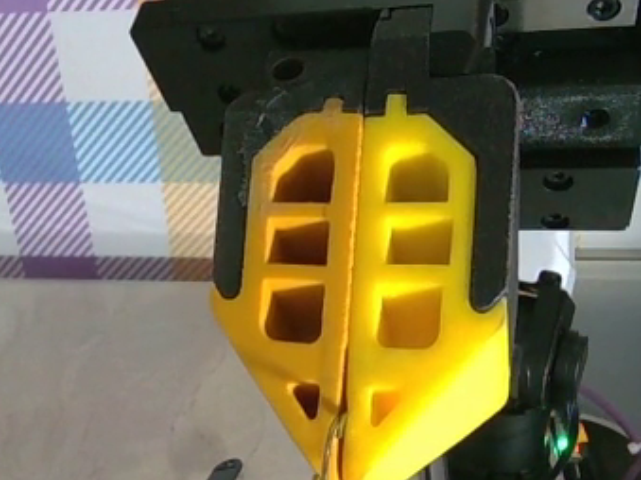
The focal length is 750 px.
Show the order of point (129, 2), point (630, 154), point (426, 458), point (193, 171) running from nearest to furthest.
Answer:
point (426, 458)
point (630, 154)
point (129, 2)
point (193, 171)

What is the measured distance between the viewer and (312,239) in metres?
0.126

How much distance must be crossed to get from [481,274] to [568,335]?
332 mm

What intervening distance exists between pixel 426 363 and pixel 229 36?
0.076m

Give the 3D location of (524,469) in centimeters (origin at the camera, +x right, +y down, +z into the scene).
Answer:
(12.8, 14.4, 45.9)

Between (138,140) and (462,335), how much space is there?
699 millimetres

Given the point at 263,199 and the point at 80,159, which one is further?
the point at 80,159

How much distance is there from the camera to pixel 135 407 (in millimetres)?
572

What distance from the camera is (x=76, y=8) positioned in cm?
71.2

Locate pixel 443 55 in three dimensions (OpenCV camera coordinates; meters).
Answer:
(0.021, -0.032, 0.129)

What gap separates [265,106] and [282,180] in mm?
16

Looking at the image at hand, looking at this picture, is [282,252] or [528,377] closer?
[282,252]

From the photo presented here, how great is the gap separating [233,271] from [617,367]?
547 mm

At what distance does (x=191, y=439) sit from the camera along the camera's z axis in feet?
1.766

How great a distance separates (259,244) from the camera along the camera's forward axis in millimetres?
125

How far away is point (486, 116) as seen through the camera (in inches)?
4.86

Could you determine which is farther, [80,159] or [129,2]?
[80,159]

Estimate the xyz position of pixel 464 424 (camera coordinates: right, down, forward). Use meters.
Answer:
(0.023, 0.029, 0.117)

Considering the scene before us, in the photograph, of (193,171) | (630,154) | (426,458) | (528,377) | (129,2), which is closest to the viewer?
(426,458)

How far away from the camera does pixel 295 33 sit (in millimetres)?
144

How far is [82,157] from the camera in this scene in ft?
2.565

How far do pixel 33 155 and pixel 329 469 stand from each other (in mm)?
749

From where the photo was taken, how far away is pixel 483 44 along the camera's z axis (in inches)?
5.12
